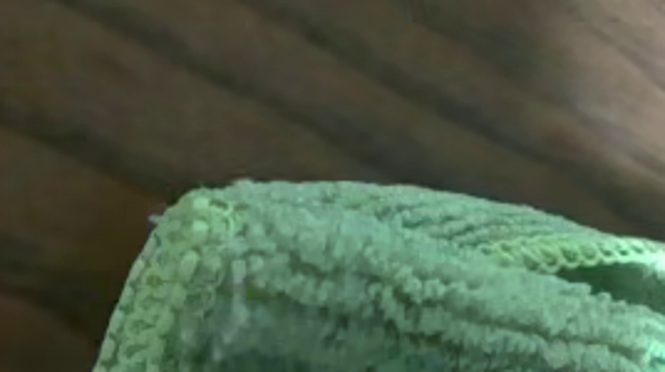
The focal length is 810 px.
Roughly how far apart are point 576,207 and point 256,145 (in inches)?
2.12

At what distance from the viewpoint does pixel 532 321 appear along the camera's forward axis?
0.308 ft

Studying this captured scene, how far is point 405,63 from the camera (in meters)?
0.104

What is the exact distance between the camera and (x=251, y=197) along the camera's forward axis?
0.088 m

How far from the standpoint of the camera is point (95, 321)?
0.292 ft

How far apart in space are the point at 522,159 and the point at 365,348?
0.043m

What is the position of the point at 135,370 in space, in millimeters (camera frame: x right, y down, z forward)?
(-19, 18, 82)

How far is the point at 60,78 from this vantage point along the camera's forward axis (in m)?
0.084

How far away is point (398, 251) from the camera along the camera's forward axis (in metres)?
0.087

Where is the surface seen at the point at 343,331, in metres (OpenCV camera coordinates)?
(0.001, 0.015, 0.085)

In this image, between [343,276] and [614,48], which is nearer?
[343,276]

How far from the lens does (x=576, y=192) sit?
12.1 cm

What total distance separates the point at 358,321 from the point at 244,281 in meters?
0.013

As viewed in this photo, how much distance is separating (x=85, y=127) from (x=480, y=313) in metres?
0.047

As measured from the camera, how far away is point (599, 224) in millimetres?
125

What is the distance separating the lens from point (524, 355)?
0.310ft

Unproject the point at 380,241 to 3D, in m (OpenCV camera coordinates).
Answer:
(0.005, 0.006, 0.087)

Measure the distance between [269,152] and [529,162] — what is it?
0.041 metres

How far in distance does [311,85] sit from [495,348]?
1.49 inches

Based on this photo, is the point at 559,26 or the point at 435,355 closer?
the point at 435,355
